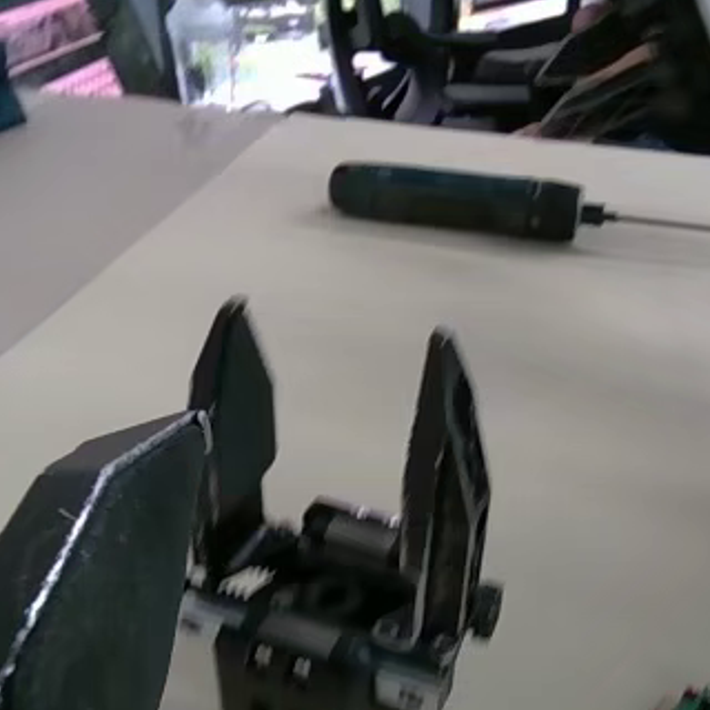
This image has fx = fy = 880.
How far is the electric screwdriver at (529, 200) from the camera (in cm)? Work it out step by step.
Actual size ≈ 3.8 cm
Endpoints: (525, 239), (532, 179)
Size in the image = √((532 − 525)² + (239 − 179)²) = 60 px
Distance from the camera = focal length × actual size / size in the image = 880 × 3.8 / 60 = 55.7 cm
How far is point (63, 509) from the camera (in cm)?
7.2
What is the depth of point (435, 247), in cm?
54.8
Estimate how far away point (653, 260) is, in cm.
54.3
